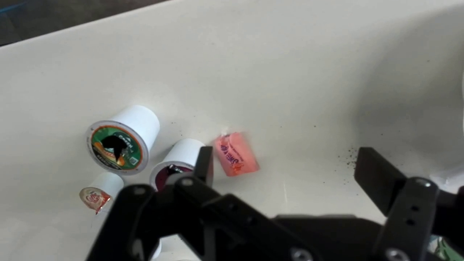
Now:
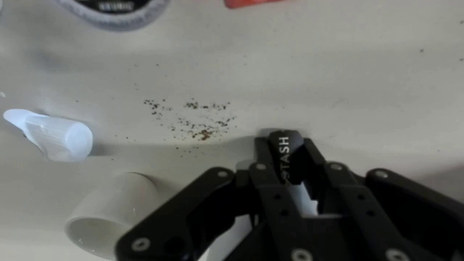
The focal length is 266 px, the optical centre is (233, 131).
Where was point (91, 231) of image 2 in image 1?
out of view
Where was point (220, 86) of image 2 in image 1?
hidden
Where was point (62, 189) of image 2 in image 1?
out of view
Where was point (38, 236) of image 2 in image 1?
out of view
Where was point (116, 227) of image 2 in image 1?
out of view
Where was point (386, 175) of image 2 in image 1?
on the gripper
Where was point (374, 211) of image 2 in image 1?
on the gripper
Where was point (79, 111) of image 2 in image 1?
hidden
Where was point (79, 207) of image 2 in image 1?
out of view
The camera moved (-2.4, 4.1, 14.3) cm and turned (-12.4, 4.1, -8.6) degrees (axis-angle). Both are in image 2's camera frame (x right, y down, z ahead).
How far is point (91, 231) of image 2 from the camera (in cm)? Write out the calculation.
Match in image 1: out of view, so can't triangulate
Estimated depth ≈ 19.2 cm
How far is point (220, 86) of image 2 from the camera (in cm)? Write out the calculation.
Match in image 1: hidden, so can't triangulate
Estimated depth ≈ 15.0 cm
